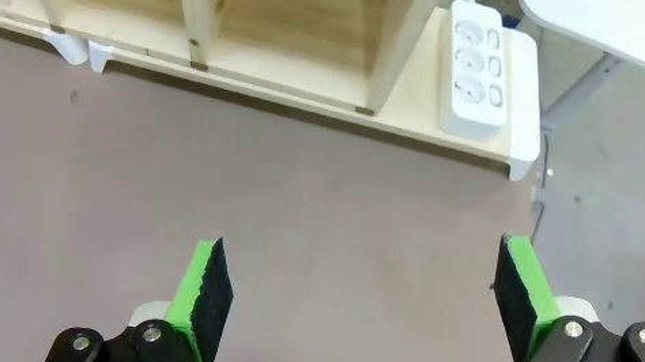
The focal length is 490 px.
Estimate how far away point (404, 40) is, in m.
0.421
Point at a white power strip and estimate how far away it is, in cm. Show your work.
Position in the image: (472, 34)
Endpoints: (441, 69), (505, 69)
Size in the image = 505 − 441 = 64 px
Actual size ≈ 7.8 cm
Depth = focal length × actual size ÷ size in the image = 490 × 7.8 ÷ 64 = 59.7 cm
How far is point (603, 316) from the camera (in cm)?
146.5
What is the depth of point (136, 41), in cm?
51.7
